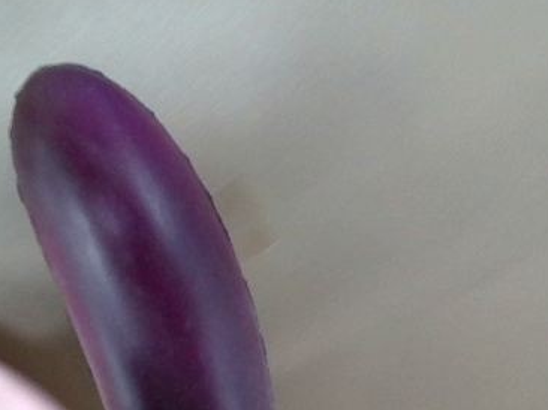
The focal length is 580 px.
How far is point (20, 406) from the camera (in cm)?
20.6
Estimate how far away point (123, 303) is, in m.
0.115
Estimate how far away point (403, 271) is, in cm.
23.4
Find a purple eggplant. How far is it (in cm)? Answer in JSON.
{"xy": [132, 235], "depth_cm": 11.0}
